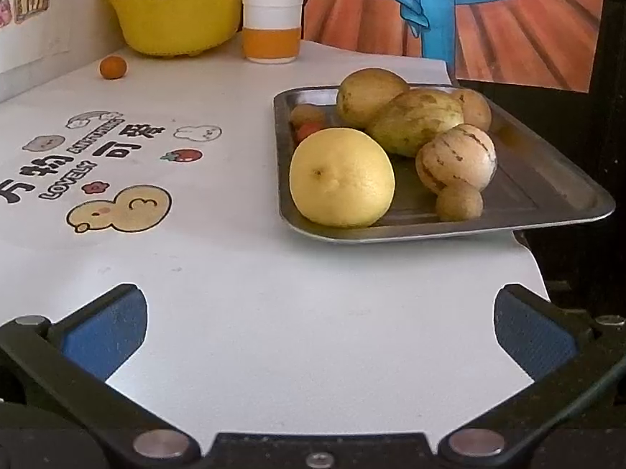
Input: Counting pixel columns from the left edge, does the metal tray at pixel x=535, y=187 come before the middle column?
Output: No.
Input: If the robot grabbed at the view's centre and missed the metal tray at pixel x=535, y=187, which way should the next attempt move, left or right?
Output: Right.
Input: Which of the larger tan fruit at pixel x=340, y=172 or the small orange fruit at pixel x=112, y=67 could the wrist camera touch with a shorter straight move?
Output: The larger tan fruit.
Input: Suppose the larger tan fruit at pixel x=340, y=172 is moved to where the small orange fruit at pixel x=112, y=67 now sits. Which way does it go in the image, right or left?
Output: Left.
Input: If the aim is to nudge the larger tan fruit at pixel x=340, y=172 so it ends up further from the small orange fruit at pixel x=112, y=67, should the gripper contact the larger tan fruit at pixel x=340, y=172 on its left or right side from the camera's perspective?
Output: Left.
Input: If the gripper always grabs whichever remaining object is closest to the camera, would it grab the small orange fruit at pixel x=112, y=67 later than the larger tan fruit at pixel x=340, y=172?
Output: Yes.
